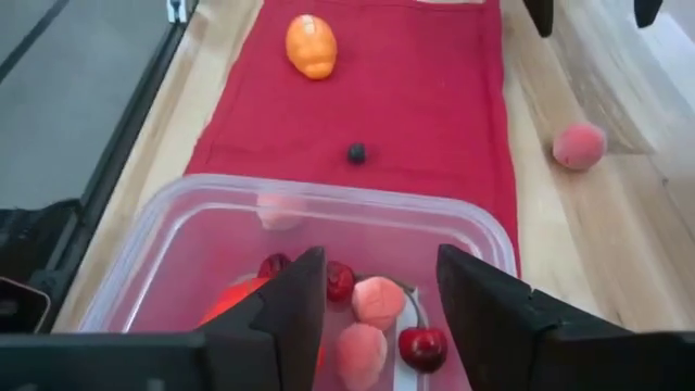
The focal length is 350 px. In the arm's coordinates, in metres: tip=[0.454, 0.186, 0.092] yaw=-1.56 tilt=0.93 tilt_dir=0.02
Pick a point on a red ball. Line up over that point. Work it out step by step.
Red ball: pixel (580, 141)
Where the gripper would land: (371, 320)
Gap right in the picture ≈ 0.149 m
Gap up in the picture ≈ 0.119 m
Picture right, in the arm's axes = (cos(yaw), sin(yaw)) = (cos(-1.56), sin(-1.56)) = (0.011, -1.000)
Picture up, in the arm's axes = (-sin(yaw), cos(yaw)) = (1.000, 0.011)
Move = gap right · picture right + gap up · picture up = 0.149 · (0.011, -1.000) + 0.119 · (1.000, 0.011) = (0.121, -0.148) m
Target = tip + move = (0.454, 0.186) + (0.121, -0.148) = (0.575, 0.038) m
Length of the move = √(0.121² + (-0.148)²) = 0.191 m
Lined up before the move (within 0.02 m)? 0.191 ≥ 0.02, so no
